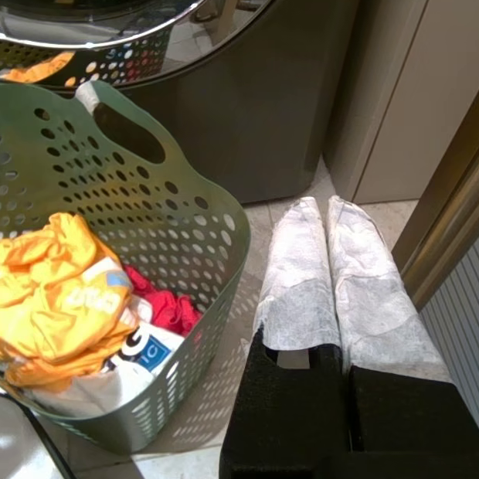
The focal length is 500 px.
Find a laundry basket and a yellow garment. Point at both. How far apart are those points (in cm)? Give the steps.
Laundry basket: at (11, 158), depth ≈ 64.6 cm
Yellow garment: at (42, 305), depth ≈ 63.6 cm
Gap in the image plane ≈ 19.4 cm
Depth gap = 64.6 - 63.6 = 1.0 cm
Distance = sqrt(gap in the image plane^2 + depth gap^2) = sqrt(19.4^2 + 1.0^2) = 19.4 cm
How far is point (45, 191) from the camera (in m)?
0.707
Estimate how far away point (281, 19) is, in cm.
59.5
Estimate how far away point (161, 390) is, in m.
0.489
